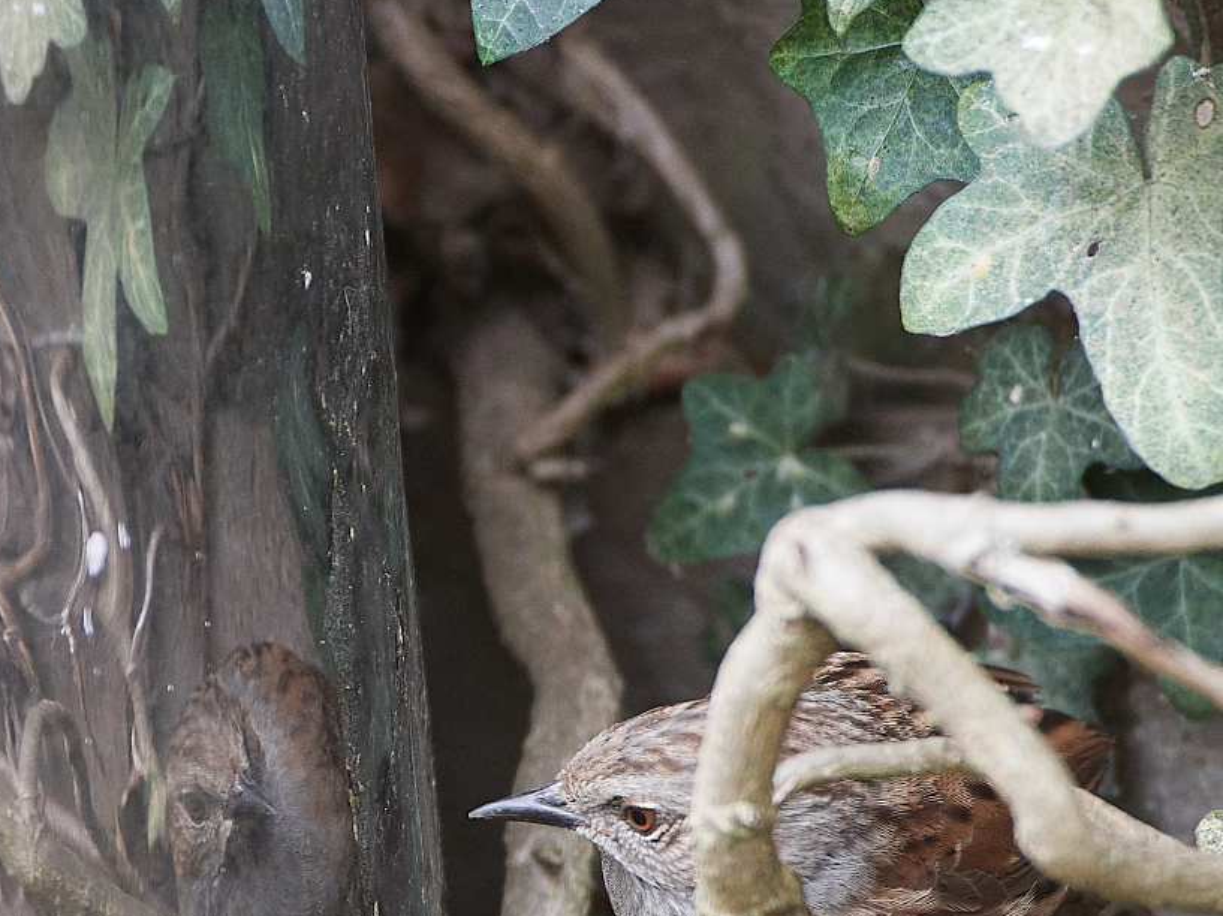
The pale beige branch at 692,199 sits 46.4 cm from the camera.
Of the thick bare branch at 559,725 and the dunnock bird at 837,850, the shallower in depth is the dunnock bird.
